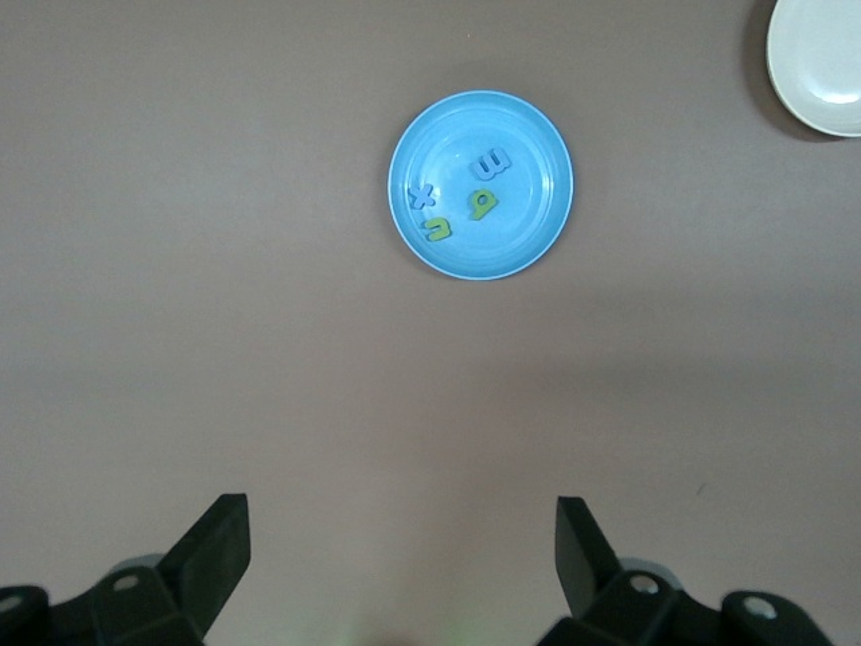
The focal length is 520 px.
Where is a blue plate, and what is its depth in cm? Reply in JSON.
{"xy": [530, 222], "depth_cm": 58.1}
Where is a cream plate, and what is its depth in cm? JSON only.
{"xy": [821, 61], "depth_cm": 54.9}
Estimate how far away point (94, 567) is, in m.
0.676
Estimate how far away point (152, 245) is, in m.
0.602
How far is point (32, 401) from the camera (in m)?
0.637
